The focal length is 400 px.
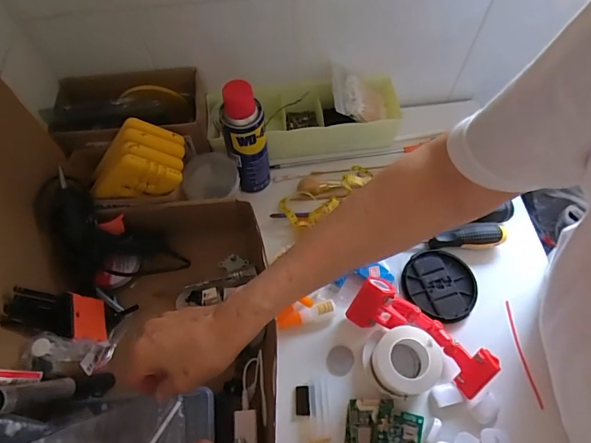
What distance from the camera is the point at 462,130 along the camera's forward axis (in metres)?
0.301

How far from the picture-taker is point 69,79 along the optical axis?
20.41 inches

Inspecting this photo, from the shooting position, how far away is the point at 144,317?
49.1 cm

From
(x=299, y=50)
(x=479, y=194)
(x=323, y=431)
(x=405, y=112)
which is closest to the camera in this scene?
(x=479, y=194)

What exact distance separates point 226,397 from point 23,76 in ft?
1.532

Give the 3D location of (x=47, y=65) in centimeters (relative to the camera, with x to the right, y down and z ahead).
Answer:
(-31.2, -19.6, 49.9)

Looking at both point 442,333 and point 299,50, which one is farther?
point 299,50

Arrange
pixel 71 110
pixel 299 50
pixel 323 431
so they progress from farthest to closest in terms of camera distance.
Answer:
pixel 299 50 → pixel 71 110 → pixel 323 431

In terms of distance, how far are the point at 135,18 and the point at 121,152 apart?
0.551 feet

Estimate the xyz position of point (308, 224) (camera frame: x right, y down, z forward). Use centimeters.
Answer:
(1.6, 0.4, 51.2)

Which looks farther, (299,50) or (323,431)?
(299,50)

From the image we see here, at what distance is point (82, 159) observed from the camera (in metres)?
0.506

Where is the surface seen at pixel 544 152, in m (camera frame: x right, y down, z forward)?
(0.157, -0.043, 0.253)

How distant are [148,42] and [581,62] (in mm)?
454

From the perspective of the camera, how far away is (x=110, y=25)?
468 millimetres

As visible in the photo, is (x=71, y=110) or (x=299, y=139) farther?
(x=299, y=139)

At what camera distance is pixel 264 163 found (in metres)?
0.517

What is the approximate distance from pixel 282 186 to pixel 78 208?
0.259 m

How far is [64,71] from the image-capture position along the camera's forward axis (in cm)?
50.9

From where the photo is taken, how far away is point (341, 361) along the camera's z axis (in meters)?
0.461

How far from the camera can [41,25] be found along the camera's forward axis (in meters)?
0.458

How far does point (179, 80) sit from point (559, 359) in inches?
20.69

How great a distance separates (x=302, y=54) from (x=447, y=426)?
48.6cm
